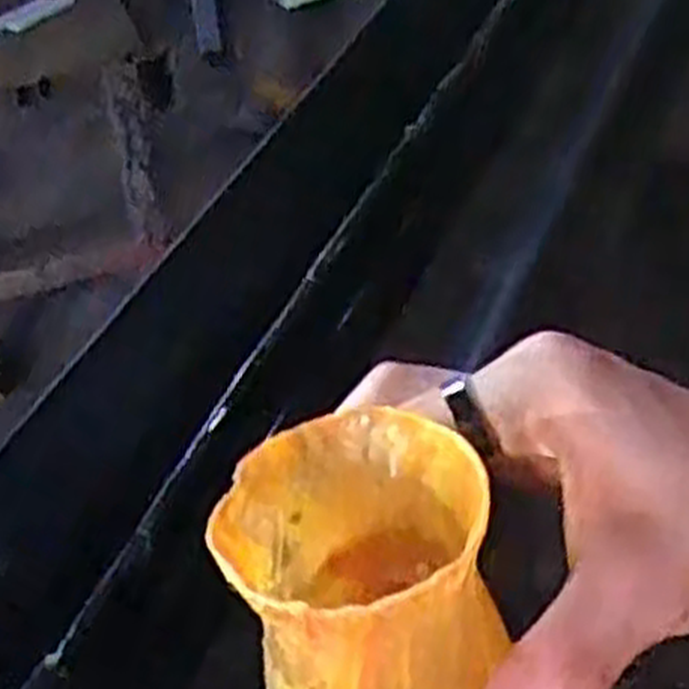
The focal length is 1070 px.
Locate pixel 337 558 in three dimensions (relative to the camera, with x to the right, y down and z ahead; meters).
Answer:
(-0.002, 0.054, 0.274)

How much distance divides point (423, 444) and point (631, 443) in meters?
0.05

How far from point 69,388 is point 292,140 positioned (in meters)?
0.26

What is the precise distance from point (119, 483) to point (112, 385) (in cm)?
8.3

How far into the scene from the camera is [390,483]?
255 millimetres

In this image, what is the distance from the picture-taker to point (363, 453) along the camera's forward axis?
255 millimetres

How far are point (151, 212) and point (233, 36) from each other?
61.8 centimetres

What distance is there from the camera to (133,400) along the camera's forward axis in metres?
0.83

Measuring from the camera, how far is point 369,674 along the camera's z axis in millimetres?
226

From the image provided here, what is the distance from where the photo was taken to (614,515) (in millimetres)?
255

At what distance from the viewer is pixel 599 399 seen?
26.3 cm

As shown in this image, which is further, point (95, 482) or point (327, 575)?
point (95, 482)

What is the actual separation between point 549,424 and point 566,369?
14 mm

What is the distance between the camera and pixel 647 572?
0.821ft

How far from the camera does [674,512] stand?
25.5cm

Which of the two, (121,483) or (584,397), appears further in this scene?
(121,483)

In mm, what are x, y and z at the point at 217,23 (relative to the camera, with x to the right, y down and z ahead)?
(-163, -412, 1367)

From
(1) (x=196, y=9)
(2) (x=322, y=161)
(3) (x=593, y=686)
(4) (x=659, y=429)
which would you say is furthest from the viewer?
(1) (x=196, y=9)

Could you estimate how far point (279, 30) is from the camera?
1287mm

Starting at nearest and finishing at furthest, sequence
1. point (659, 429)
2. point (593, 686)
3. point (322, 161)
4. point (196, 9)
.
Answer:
point (593, 686) → point (659, 429) → point (322, 161) → point (196, 9)

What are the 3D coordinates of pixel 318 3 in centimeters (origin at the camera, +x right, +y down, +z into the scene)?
(-2.7, -34.8, 109.1)

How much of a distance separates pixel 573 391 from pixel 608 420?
0.01 m

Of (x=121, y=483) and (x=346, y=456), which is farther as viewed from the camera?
(x=121, y=483)
